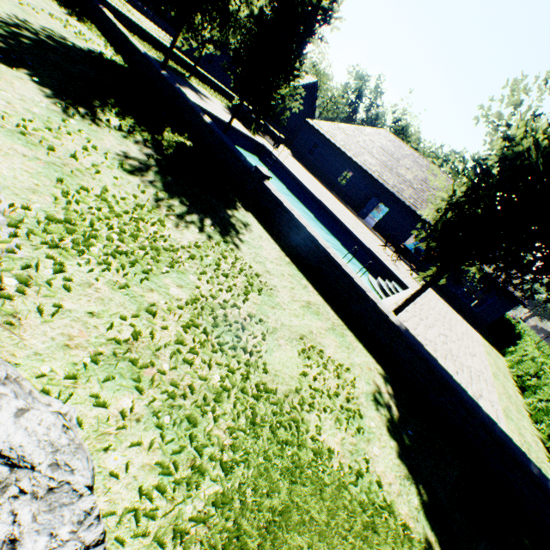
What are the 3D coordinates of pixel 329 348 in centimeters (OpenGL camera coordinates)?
(104, -140, -525)

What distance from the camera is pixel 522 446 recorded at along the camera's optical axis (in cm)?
809

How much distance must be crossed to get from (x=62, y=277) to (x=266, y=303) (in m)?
3.01

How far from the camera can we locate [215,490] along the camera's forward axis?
2.30 m

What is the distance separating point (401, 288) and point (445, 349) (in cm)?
540

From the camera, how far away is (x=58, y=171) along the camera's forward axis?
4.05m

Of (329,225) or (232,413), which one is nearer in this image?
(232,413)

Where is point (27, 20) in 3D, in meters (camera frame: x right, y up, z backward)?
(-7.15, 7.34, -7.93)

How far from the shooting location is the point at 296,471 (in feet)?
9.51

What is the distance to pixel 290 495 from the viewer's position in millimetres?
2646

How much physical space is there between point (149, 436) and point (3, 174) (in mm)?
3599

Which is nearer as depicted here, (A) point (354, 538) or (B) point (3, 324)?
(B) point (3, 324)

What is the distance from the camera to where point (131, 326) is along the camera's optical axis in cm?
297

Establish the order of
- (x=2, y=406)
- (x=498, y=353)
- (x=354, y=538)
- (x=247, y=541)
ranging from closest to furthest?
(x=2, y=406) → (x=247, y=541) → (x=354, y=538) → (x=498, y=353)

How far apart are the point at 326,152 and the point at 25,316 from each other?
2997 cm

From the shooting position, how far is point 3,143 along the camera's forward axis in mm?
3760

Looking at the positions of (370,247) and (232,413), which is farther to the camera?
(370,247)

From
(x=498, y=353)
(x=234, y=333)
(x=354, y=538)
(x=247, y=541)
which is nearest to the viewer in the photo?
(x=247, y=541)

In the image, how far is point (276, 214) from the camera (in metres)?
8.06

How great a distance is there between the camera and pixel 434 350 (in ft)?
31.5

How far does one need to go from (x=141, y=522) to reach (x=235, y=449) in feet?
3.04

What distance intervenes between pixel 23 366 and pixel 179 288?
190 cm

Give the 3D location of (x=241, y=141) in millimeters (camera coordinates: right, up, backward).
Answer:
(-2314, 9347, -19234)
